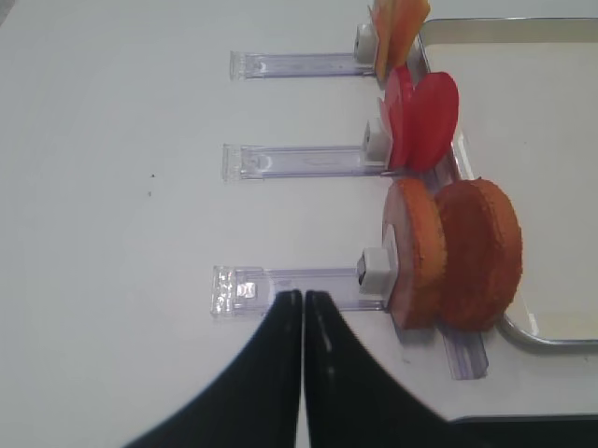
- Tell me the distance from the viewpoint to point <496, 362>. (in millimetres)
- 314 millimetres
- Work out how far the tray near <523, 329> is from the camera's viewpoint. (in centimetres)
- 32.9 centimetres
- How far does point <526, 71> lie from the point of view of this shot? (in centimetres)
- 48.9 centimetres
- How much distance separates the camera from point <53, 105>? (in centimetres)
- 46.0 centimetres
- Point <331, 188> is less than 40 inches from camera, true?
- Yes
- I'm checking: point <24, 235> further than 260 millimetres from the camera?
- Yes
